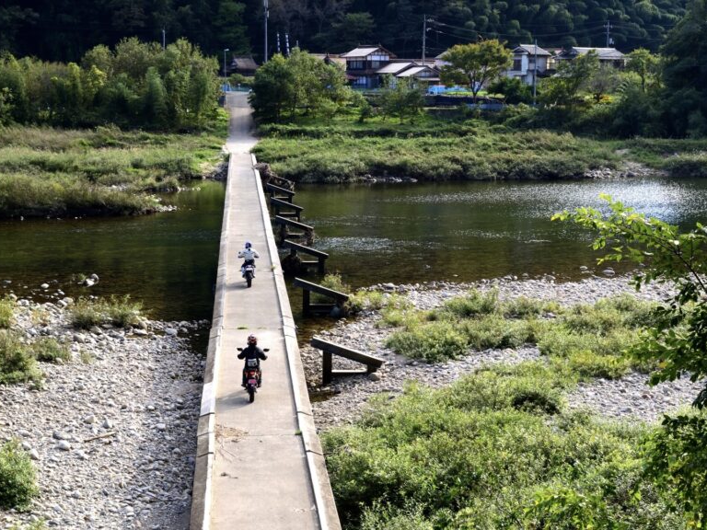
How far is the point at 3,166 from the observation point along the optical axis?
128ft

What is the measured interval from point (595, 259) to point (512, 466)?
17104 mm

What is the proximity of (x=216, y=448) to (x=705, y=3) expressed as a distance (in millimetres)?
61930

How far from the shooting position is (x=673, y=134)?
197 feet

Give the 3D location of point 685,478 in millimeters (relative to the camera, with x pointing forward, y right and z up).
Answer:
(5308, 2210, -1421)

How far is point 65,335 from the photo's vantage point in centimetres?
1662

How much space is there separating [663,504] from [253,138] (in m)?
51.3

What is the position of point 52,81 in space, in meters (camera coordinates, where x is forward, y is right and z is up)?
(56.40, -22.23, 13.55)

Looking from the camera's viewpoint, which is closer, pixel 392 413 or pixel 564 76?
pixel 392 413

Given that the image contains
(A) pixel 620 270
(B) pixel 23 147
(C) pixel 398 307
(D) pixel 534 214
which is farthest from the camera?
(B) pixel 23 147

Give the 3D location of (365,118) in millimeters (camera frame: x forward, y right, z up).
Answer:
(64318, 1012, 12110)

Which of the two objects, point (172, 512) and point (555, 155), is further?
point (555, 155)

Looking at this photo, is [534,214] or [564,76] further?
[564,76]

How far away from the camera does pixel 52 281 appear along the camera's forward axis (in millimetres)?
22064

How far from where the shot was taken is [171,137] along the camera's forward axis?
5409 cm

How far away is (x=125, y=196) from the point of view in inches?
1336

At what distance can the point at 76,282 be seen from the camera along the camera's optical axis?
2190cm

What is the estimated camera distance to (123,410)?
42.5 ft

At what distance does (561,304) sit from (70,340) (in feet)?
39.6

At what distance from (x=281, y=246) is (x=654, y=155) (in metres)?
35.6

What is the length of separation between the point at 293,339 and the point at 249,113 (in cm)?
5552

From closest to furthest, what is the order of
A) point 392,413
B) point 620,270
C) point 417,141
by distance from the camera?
point 392,413 < point 620,270 < point 417,141

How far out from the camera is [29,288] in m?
21.2
